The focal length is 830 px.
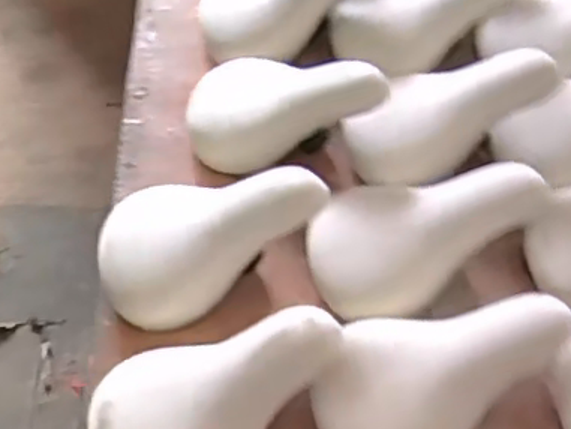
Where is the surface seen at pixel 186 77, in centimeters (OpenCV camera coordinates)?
(-9.9, -13.7, 82.5)

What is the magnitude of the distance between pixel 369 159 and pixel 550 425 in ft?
0.88

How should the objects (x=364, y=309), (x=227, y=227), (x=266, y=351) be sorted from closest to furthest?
(x=266, y=351) → (x=227, y=227) → (x=364, y=309)

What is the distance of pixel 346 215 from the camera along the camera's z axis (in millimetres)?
698

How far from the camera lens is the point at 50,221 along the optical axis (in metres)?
1.22

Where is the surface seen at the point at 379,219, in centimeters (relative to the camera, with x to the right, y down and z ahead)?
(7.7, 0.4, 68.6)

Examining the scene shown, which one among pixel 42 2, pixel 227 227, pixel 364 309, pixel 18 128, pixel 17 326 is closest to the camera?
pixel 227 227

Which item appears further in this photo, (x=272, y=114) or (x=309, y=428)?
(x=272, y=114)

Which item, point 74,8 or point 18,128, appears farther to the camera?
point 74,8

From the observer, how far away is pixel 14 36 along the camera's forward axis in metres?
1.50

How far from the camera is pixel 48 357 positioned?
112.6 cm

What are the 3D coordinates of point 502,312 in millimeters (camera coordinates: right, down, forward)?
(149, 67, 576)

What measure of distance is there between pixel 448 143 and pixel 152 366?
1.042 feet

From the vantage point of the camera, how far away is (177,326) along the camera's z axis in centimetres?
66.3

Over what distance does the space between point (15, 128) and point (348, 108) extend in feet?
2.84

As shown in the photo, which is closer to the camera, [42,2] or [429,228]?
[429,228]

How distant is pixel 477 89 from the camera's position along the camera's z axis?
27.64 inches

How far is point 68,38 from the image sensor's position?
1.56m

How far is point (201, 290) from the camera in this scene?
0.64 meters

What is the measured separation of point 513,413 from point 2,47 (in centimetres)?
116.0

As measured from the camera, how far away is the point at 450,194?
67.1 centimetres

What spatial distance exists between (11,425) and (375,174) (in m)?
0.62

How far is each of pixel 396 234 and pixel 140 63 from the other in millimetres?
336
